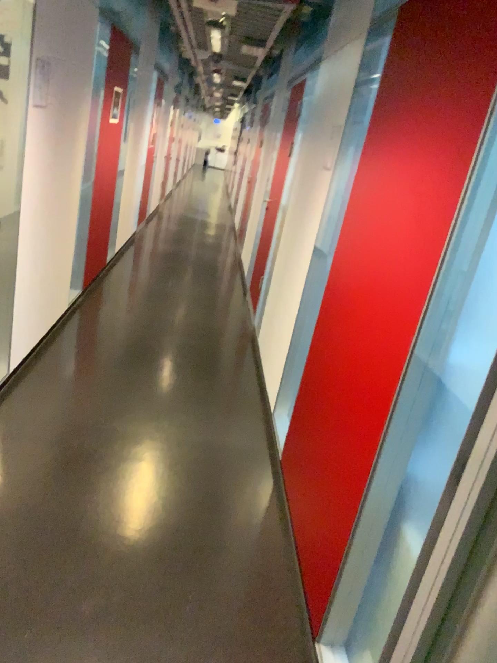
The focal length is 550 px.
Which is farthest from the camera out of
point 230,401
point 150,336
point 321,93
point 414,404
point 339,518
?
point 150,336

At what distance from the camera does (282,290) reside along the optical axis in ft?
11.1

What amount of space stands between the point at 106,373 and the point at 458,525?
9.61 feet

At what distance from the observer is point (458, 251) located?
1.34 m

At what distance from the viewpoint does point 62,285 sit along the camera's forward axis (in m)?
4.05

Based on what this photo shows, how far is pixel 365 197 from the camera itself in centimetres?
208

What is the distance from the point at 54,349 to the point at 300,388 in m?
1.90

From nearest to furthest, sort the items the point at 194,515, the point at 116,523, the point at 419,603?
the point at 419,603 < the point at 116,523 < the point at 194,515

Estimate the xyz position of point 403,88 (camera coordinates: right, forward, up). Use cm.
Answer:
(52, 183, 79)

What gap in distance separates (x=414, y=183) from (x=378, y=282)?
33 cm

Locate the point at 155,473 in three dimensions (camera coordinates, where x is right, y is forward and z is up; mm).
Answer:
(-438, 2594, -710)

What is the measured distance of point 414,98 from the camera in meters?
1.71

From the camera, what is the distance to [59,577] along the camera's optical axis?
1903 mm

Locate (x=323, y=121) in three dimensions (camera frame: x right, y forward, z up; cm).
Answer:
(41, 297, 110)

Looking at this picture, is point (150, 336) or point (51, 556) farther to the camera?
point (150, 336)

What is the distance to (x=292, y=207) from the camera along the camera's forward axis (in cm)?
349

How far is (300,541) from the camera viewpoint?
2088mm

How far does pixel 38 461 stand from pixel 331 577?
4.75 ft

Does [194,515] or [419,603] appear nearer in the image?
[419,603]

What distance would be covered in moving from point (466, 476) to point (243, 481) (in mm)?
1939

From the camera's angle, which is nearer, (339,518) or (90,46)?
(339,518)

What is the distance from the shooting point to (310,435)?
7.20 feet

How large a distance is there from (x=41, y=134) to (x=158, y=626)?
8.04ft
